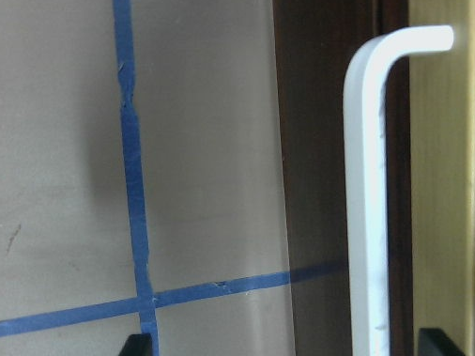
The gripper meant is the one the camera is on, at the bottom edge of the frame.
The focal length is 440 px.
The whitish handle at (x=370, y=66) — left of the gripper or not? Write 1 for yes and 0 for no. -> 0
